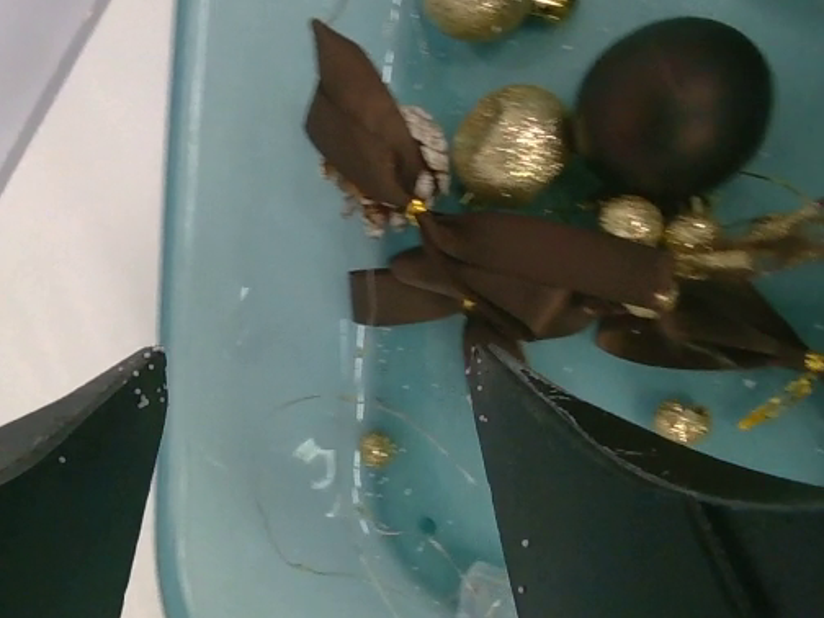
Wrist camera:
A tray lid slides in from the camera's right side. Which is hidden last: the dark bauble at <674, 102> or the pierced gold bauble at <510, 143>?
the pierced gold bauble
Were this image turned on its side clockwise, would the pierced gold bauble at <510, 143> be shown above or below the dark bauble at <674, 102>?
above
